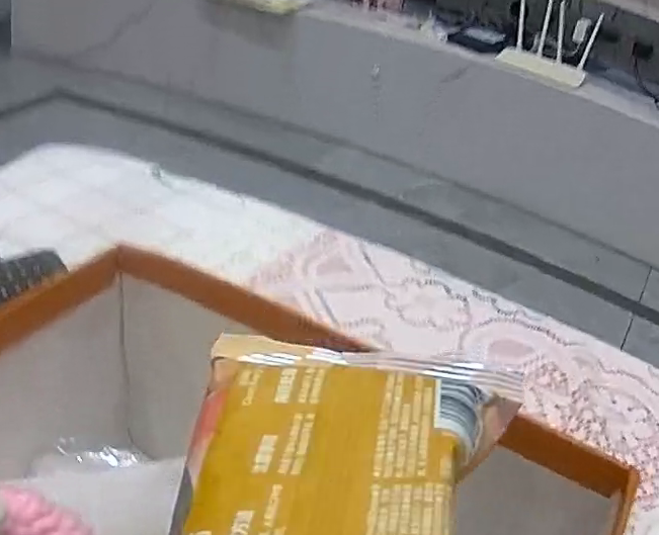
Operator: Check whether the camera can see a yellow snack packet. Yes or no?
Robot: yes
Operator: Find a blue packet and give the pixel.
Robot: no blue packet in this image
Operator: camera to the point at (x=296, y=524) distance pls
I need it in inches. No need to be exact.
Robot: approximately 5 inches
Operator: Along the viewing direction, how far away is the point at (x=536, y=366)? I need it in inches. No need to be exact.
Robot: approximately 18 inches
